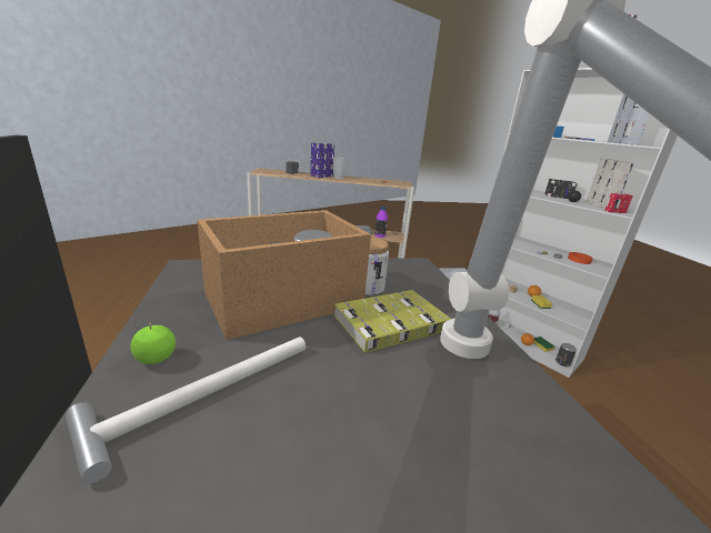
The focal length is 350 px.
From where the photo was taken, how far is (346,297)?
74.8cm

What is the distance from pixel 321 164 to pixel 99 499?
5.068 feet

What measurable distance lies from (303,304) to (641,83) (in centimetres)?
58.5

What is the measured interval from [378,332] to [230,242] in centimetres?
37.9

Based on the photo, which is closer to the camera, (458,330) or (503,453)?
(503,453)

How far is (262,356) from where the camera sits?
22.06 inches

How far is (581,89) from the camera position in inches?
67.32

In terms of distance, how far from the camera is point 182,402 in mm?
476

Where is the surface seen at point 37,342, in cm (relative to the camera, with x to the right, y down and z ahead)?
(-72.5, 17.3, 79.3)

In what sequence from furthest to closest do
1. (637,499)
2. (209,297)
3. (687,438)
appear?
1. (687,438)
2. (209,297)
3. (637,499)

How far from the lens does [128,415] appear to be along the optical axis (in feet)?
1.432

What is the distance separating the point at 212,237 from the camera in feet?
2.075

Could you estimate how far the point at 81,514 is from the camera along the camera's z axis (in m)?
0.353

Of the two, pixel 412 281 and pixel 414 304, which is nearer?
pixel 414 304

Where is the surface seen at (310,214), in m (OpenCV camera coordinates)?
(-0.108, -0.125, 0.840)

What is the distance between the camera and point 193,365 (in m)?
0.565

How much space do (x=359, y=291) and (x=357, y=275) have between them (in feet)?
0.133
